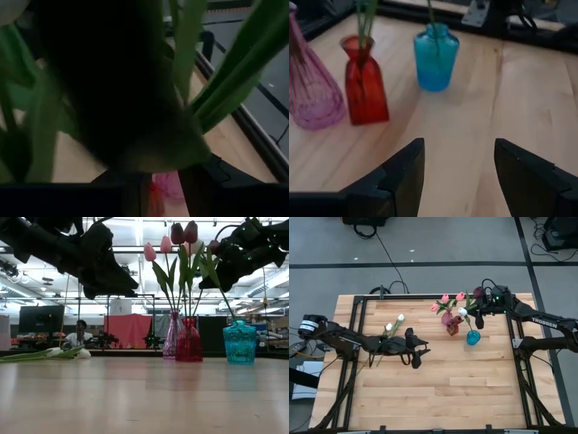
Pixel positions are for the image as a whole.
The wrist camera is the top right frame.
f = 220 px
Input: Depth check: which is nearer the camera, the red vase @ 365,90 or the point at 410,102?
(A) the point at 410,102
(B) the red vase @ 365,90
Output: (B) the red vase @ 365,90
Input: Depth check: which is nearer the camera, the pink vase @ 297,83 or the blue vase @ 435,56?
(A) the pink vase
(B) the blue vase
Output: (A) the pink vase
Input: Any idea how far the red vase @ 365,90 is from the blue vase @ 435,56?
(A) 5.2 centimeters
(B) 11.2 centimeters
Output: (B) 11.2 centimeters
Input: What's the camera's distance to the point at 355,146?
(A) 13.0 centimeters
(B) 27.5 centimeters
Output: (B) 27.5 centimeters
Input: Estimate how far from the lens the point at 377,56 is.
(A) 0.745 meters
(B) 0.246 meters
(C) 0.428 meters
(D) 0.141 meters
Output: (C) 0.428 meters
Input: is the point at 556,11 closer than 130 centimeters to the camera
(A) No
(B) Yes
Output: (A) No
